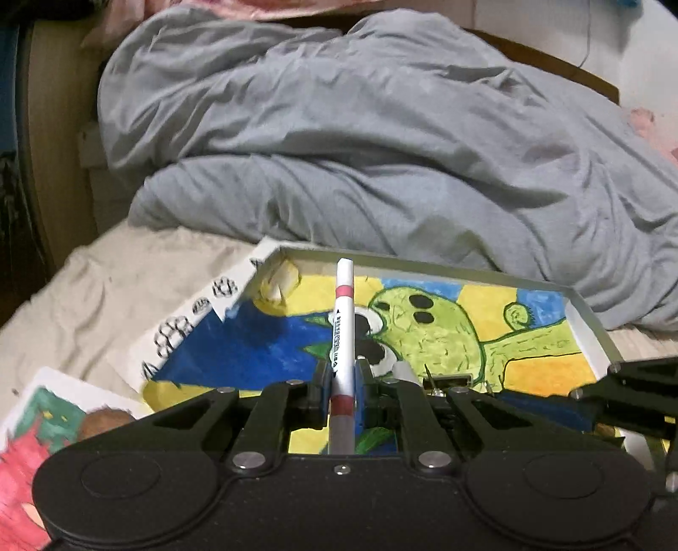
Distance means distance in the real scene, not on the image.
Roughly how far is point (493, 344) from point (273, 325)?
0.662 ft

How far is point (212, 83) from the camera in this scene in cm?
38.1

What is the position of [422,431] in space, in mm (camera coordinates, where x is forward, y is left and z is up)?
(70, -19, -34)

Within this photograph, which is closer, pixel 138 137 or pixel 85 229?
pixel 138 137

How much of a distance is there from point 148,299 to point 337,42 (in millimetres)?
541

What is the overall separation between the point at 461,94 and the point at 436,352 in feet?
1.053

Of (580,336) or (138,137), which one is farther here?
(138,137)

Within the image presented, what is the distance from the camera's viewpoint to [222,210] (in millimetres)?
396

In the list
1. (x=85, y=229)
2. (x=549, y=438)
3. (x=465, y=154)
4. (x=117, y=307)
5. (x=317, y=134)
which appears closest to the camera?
(x=549, y=438)

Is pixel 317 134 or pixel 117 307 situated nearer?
pixel 117 307

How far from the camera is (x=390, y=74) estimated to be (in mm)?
335

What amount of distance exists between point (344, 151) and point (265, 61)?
29.5 cm

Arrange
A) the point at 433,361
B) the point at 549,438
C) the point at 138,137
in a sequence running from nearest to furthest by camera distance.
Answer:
the point at 549,438 → the point at 433,361 → the point at 138,137

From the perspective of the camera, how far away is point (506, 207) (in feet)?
1.072

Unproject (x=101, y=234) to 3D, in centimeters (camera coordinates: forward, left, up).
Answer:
(82.9, 82.2, 19.6)

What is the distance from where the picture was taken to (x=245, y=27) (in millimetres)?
431

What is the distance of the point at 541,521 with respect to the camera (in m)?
0.035

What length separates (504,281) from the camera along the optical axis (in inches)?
12.57

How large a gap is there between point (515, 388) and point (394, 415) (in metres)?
0.188

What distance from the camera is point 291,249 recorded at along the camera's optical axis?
33.5 centimetres

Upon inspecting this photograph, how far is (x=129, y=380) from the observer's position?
20.3 cm

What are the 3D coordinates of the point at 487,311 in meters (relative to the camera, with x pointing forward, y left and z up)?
(0.303, -0.147, -0.020)

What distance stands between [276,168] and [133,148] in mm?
294
